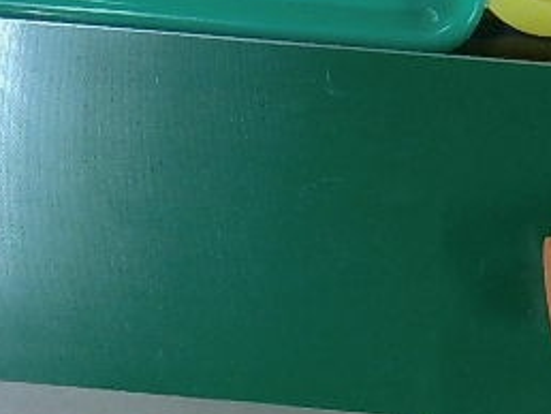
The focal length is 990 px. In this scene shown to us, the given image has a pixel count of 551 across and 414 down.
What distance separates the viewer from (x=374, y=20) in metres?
0.449

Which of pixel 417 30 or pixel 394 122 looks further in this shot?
pixel 417 30

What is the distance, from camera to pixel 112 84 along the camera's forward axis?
0.411 metres

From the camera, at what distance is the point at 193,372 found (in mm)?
418

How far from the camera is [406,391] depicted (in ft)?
1.343

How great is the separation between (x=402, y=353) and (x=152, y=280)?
0.109 meters

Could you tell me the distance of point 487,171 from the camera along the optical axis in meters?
0.400

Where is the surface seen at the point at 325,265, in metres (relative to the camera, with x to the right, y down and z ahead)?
(0.021, 0.024, 0.409)

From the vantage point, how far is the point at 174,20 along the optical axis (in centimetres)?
44.9

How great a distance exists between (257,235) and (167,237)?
0.122 ft

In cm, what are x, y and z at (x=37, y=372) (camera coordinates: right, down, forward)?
(-10.2, 7.1, 42.5)

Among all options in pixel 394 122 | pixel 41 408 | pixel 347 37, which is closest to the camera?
pixel 394 122

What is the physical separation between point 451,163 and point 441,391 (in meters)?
0.095

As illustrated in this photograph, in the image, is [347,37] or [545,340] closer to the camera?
[545,340]

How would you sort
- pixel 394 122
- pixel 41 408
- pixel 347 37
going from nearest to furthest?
pixel 394 122, pixel 347 37, pixel 41 408

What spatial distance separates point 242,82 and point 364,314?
107mm

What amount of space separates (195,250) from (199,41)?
0.084 metres

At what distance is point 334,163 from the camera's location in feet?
1.329

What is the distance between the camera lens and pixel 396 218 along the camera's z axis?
40.5cm

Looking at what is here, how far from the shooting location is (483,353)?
406mm

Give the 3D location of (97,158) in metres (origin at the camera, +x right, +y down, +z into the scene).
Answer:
(-0.073, -0.019, 0.415)

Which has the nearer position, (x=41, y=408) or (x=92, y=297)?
(x=92, y=297)

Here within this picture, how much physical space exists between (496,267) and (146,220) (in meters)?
0.146
